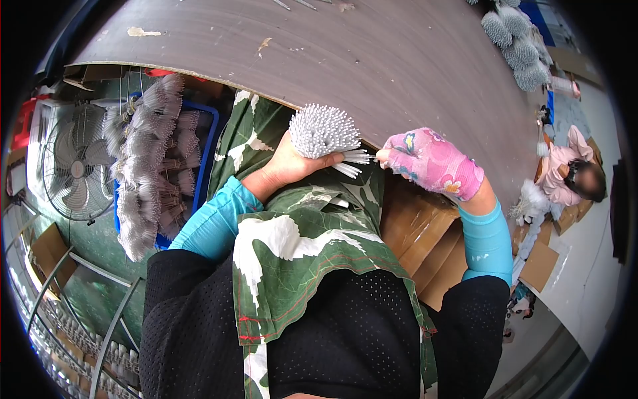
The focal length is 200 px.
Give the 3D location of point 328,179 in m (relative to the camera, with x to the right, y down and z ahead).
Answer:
(0.024, -0.059, 0.370)

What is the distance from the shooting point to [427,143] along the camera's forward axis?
18.8 centimetres

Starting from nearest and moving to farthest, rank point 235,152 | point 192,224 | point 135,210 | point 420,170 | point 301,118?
1. point 420,170
2. point 301,118
3. point 192,224
4. point 235,152
5. point 135,210

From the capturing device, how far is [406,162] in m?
0.211

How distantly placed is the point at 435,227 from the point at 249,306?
459 millimetres

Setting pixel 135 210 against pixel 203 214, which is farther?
pixel 135 210

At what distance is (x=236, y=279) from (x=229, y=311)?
31mm

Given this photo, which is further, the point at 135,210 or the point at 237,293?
the point at 135,210

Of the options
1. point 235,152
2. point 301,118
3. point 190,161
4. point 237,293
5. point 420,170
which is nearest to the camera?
point 237,293

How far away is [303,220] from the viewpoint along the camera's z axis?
0.789ft

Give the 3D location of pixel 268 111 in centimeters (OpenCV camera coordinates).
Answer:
(-8.3, -17.6, 32.3)

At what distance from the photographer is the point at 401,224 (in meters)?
0.533

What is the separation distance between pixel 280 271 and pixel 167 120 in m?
0.542

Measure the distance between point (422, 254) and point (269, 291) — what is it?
40.7 centimetres

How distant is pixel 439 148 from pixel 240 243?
0.230 metres

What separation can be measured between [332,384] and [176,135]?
0.733 metres

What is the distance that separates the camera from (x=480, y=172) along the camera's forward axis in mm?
168

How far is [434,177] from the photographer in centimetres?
19.2

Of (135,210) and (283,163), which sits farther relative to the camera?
(135,210)

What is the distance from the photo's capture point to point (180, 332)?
0.406 feet

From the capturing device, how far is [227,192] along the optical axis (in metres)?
0.275

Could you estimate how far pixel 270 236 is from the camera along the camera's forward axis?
0.635 ft

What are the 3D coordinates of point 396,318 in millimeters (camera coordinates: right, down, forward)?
(83, 109, 176)
